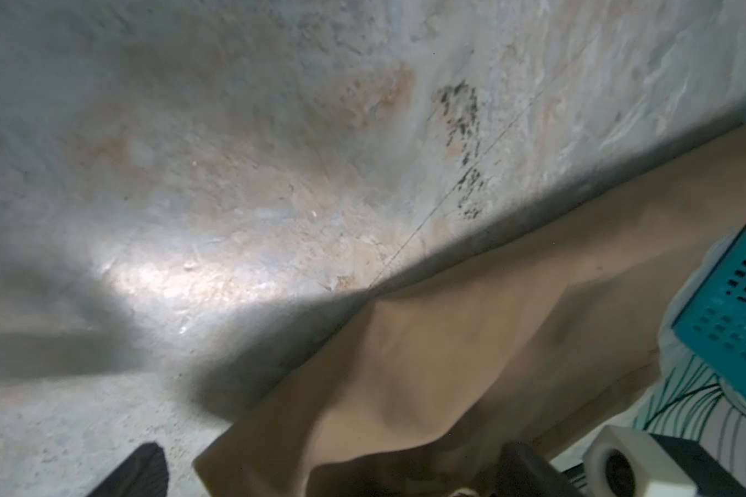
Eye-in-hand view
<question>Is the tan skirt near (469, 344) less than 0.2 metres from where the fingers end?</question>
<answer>yes</answer>
